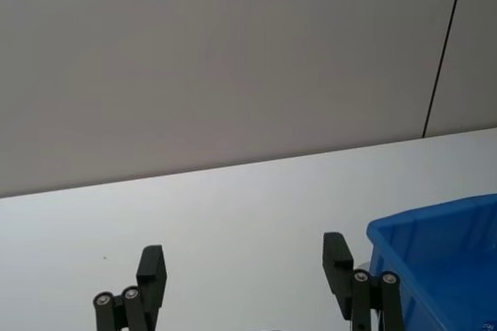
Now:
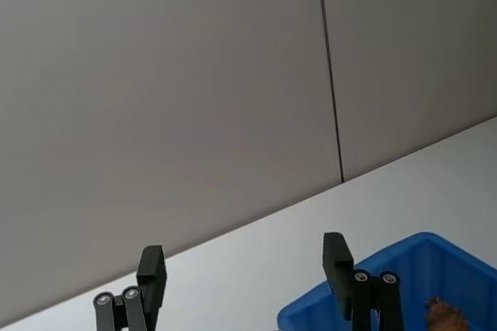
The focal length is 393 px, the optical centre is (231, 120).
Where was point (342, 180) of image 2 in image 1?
[423, 135]
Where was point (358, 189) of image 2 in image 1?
[438, 145]
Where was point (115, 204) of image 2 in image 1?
[223, 103]
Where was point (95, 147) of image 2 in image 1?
[220, 48]
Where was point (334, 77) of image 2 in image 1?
[450, 33]
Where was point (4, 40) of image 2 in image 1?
out of view
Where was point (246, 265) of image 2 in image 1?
[324, 184]
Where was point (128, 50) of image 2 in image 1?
out of view
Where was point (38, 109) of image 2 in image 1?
[182, 2]
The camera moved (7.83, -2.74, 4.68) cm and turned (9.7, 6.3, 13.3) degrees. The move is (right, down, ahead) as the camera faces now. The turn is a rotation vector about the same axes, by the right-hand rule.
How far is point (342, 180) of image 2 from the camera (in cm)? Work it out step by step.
Match in image 1: (423, 135)
Lens distortion: small
With the camera's turn undone = (423, 135) rotated by (-9.7, -6.3, -13.3) degrees = (380, 161)
Disparity in x = 380 − 342 = 38 px
Pixels from centre = 380 − 231 = 149 px
Depth = (focal length × move right − pixels from centre × move ahead) / disparity = (393 × 7.83 − 149 × 4.68) / 38 = (3077.19 − 697.32) / 38 = 2379.87 / 38 = 62.6 cm
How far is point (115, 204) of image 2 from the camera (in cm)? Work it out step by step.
Match in image 1: (223, 103)
Lens distortion: small
With the camera's turn undone = (223, 103) rotated by (-9.7, -6.3, -13.3) degrees = (184, 177)
Disparity in x = 184 − 115 = 69 px
Pixels from centre = 184 − 231 = -47 px
Depth = (focal length × move right − pixels from centre × move ahead) / disparity = (393 × 7.83 − (-47) × 4.68) / 69 = (3077.19 − (-219.96)) / 69 = 3297.15 / 69 = 47.8 cm
